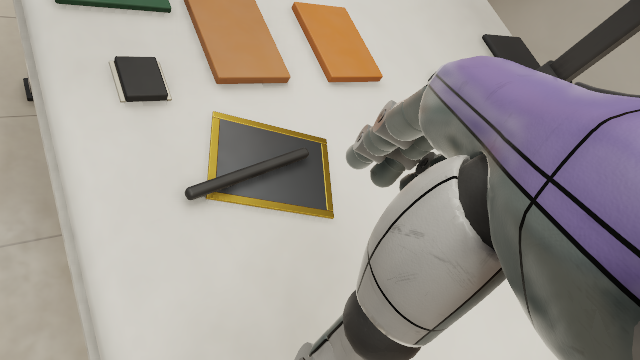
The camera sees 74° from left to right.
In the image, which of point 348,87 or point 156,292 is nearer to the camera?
point 156,292

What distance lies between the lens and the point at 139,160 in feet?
1.201

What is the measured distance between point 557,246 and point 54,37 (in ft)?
1.480

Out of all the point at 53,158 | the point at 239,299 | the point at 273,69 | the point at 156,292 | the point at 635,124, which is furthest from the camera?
the point at 273,69

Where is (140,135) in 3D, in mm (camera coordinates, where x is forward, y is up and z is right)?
(378, 40, -161)

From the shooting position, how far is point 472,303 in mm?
94

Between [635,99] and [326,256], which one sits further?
[326,256]

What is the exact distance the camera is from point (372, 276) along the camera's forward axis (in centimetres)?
10.1

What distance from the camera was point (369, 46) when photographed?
619 millimetres

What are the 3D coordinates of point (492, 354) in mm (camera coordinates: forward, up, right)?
(441, -182, 180)

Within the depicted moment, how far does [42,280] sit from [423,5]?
0.989 meters

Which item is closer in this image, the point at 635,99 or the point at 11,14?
the point at 635,99

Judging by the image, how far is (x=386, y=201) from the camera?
480 mm

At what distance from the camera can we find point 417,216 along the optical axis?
90mm

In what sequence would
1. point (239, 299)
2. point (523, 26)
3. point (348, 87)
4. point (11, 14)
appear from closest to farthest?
point (239, 299) < point (348, 87) < point (11, 14) < point (523, 26)

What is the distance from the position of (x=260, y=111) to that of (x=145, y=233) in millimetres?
184

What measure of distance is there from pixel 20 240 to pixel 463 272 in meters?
1.135

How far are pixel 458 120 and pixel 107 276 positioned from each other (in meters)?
0.295

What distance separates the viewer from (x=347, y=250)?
1.382 feet

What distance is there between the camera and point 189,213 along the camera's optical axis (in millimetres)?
363

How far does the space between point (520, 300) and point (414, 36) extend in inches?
26.90

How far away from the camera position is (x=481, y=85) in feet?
0.333

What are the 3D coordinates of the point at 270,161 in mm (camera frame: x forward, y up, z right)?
(413, 18, -48)
